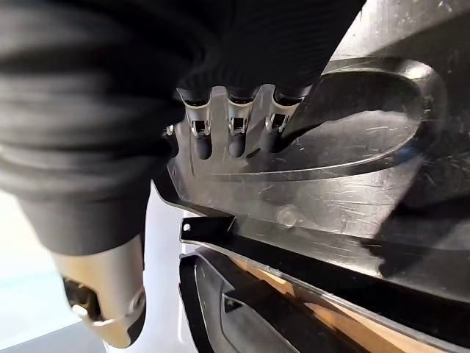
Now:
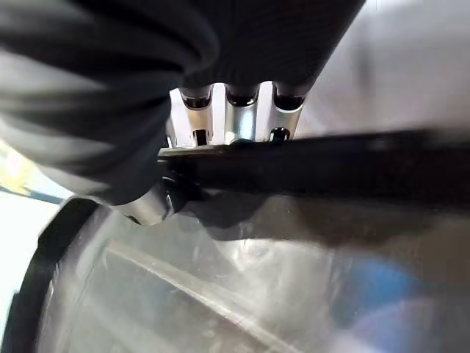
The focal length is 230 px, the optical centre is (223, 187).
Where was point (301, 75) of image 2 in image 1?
on the gripper
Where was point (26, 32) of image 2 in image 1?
on the gripper
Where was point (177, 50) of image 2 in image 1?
on the gripper
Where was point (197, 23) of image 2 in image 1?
on the gripper
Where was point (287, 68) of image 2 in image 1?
on the gripper
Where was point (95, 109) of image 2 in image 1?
on the gripper
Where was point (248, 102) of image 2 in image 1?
on the gripper
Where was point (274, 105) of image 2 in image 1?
on the gripper
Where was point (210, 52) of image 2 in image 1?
on the gripper
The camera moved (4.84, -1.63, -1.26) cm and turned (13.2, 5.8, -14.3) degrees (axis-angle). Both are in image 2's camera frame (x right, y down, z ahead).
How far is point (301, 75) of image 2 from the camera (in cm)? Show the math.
In image 1: it moves with the camera, so can't triangulate
Depth by eye ≈ 7.5 cm
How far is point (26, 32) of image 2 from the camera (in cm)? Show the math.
In image 1: it moves with the camera, so can't triangulate
Depth by eye ≈ 3.6 cm
